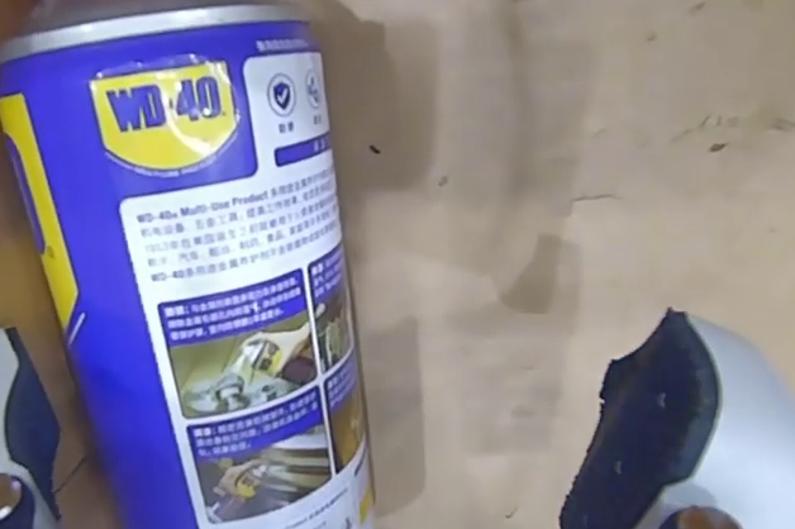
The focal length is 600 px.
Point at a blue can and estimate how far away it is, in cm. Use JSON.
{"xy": [191, 294], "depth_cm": 10.5}
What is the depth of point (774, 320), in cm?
15.0
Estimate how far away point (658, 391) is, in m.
0.090
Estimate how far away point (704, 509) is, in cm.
7.3
